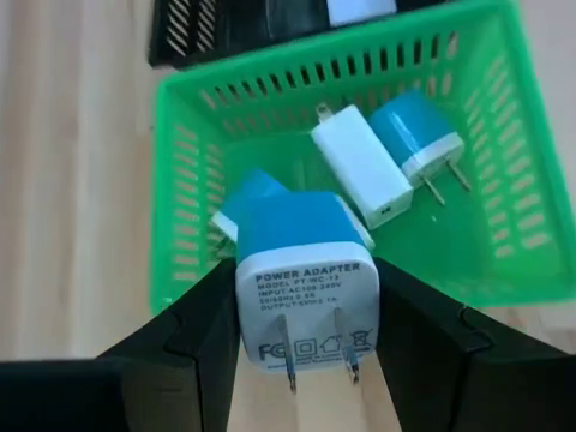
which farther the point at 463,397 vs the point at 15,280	the point at 15,280
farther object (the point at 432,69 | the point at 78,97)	the point at 78,97
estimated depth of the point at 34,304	24.2 cm
